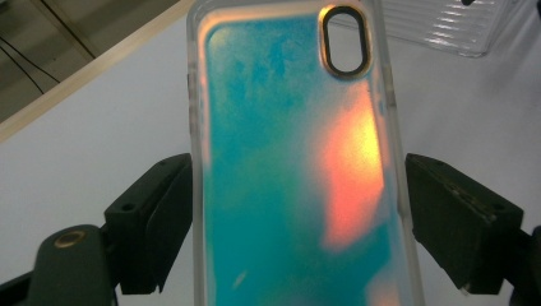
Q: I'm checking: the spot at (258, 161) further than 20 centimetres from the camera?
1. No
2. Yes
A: 1
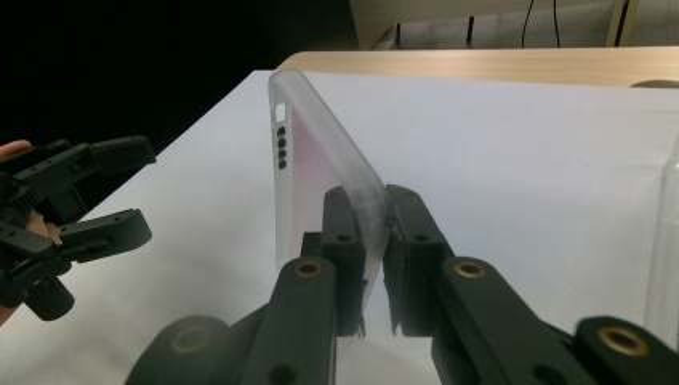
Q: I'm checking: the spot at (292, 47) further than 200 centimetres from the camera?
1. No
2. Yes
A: 1
